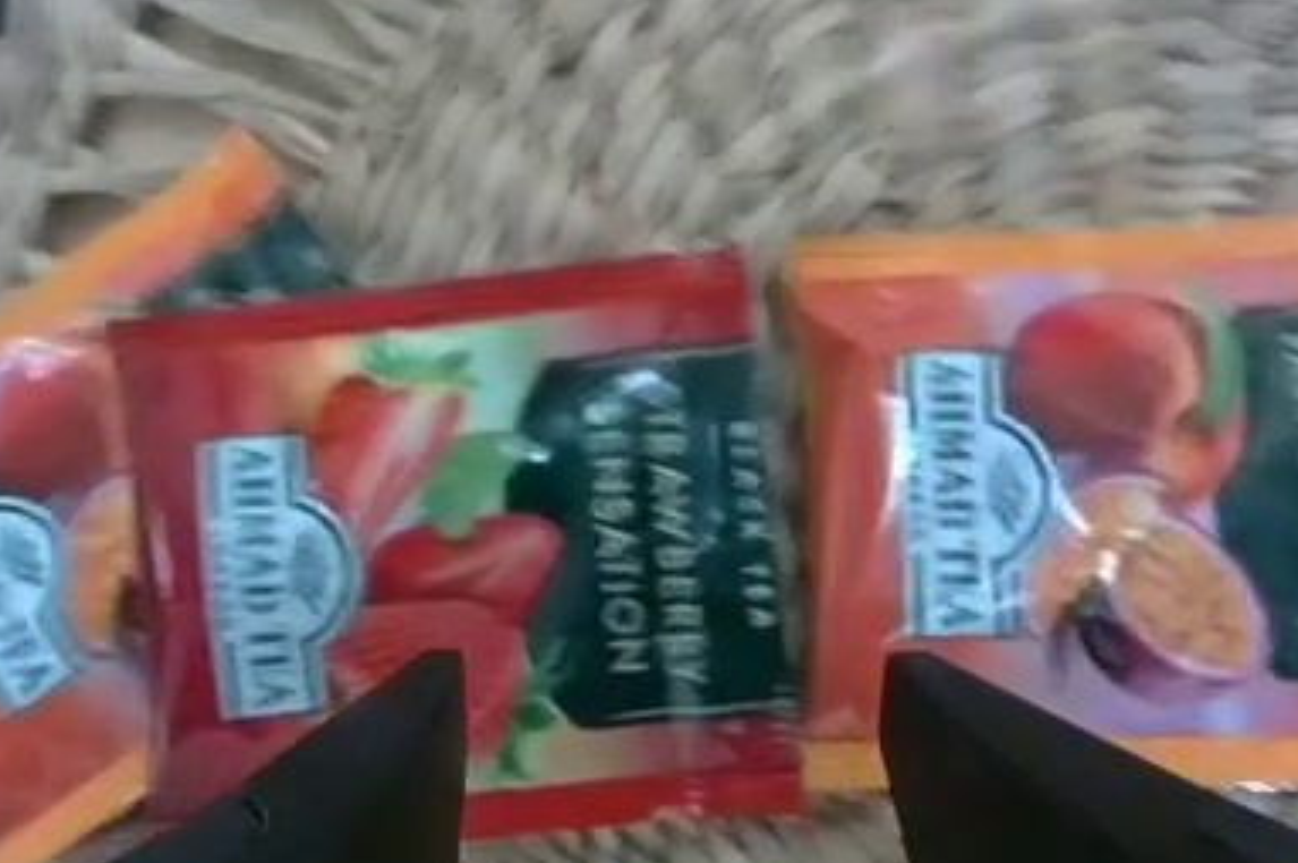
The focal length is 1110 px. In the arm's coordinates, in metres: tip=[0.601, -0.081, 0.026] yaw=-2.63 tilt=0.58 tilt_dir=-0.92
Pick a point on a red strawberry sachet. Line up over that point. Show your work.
Red strawberry sachet: at (470, 575)
Spot straight below the gripper: (686, 697)
Gap right in the image ≈ -0.024 m
Gap up in the image ≈ 0.013 m
Image right, in the arm's axes = (cos(yaw), sin(yaw)) = (cos(-2.63), sin(-2.63)) = (-0.872, -0.490)
Image up, in the arm's axes = (-sin(yaw), cos(yaw)) = (0.490, -0.872)
Move = gap right × image right + gap up × image up = -0.024 × (-0.872, -0.490) + 0.013 × (0.490, -0.872) = (0.027, 0.000) m
Goal = tip + move = (0.601, -0.081) + (0.027, 0.000) = (0.628, -0.081) m
Distance to move = √(0.027² + 0.000²) = 0.027 m
Lined up already (within 0.02 m)? 0.027 ≥ 0.02, so no
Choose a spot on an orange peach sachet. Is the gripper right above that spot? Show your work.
Orange peach sachet: at (1163, 494)
Spot straight below the gripper: (686, 697)
Gap right in the image ≈ 0.053 m
Gap up in the image ≈ 0.022 m
Image right, in the arm's axes = (cos(yaw), sin(yaw)) = (cos(-2.63), sin(-2.63)) = (-0.872, -0.490)
Image up, in the arm's axes = (-sin(yaw), cos(yaw)) = (0.490, -0.872)
Move = gap right × image right + gap up × image up = 0.053 × (-0.872, -0.490) + 0.022 × (0.490, -0.872) = (-0.035, -0.045) m
Goal = tip + move = (0.601, -0.081) + (-0.035, -0.045) = (0.566, -0.126) m
Distance to move = √((-0.035)² + (-0.045)²) = 0.057 m
Lined up (within 0.02 m)? 0.057 ≥ 0.02, so no
